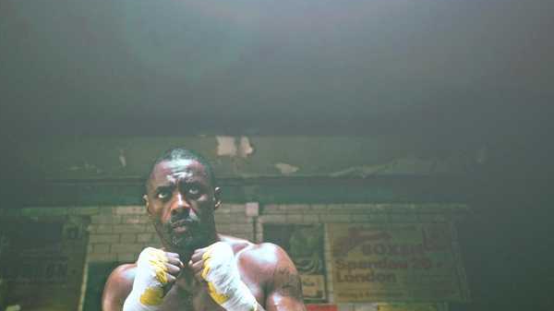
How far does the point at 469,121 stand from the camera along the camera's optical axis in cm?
399

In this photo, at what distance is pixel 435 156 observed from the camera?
399 cm

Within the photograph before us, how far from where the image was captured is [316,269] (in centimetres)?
338

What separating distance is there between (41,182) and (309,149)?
2.03m

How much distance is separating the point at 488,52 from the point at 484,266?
1.41m

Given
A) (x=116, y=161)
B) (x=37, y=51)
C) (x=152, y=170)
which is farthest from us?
(x=116, y=161)

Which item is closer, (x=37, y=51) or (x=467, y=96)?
(x=37, y=51)

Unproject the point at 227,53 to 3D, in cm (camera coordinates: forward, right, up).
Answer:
(337, -34, 66)

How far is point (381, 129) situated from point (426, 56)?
69 cm

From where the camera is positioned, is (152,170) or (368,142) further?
(368,142)

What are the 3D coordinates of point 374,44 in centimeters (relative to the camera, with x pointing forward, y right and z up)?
(343, 60, 69)

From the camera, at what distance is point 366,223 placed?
361 centimetres

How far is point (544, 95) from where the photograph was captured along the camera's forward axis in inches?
146

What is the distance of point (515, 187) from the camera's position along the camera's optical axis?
3.87 meters

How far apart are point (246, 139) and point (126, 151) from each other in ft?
3.02

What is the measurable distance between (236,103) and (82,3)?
4.30 feet

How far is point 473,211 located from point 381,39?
1.42 meters

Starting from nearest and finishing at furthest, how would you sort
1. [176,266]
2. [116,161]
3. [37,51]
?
[176,266] < [37,51] < [116,161]

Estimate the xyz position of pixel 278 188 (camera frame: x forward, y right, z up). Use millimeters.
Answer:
(3666, -3, -250)

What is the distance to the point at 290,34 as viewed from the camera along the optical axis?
10.8ft

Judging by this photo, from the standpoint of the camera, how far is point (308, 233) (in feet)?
11.5

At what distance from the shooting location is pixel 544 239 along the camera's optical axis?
11.9 feet
